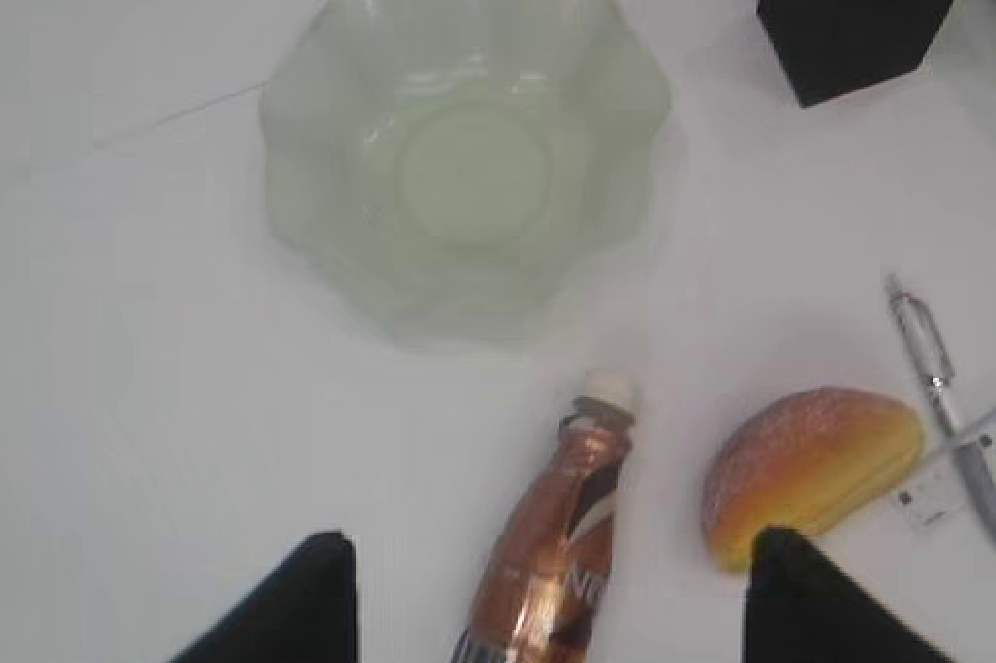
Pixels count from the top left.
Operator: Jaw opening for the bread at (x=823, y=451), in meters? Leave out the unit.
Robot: 0.059
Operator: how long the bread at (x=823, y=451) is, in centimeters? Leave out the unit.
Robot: 10.9
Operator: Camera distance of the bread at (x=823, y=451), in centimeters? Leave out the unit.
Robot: 43.7
